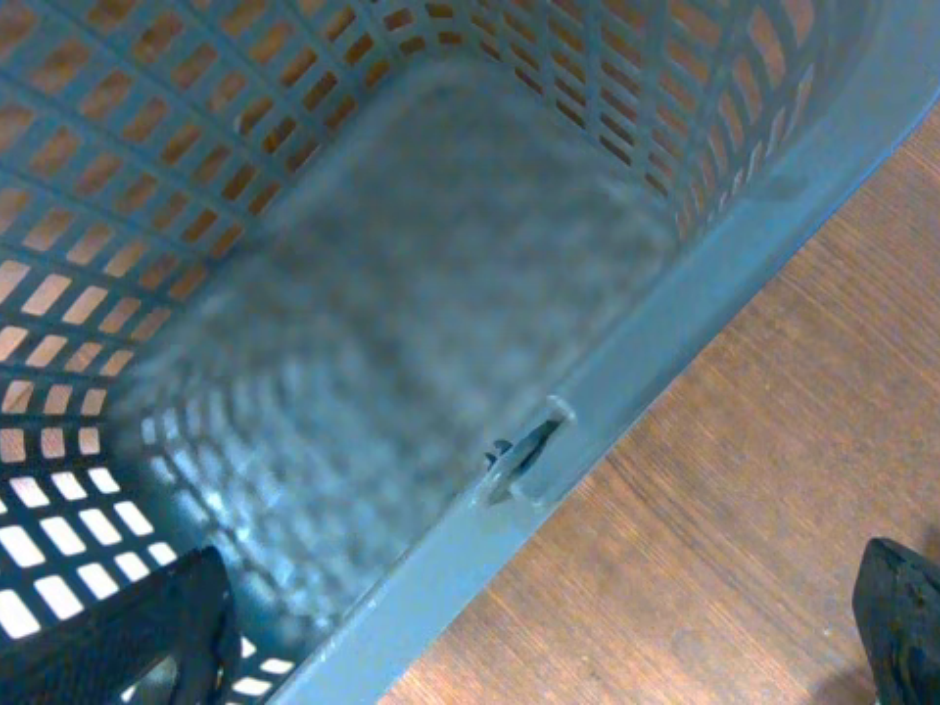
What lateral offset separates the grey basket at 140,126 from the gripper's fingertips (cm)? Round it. Approximately 20 centimetres to the left.
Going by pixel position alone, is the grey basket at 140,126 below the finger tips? No.
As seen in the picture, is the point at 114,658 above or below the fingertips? In the picture, the point at 114,658 is below the fingertips.
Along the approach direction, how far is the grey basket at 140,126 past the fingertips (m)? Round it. 0.25 metres along the approach axis.
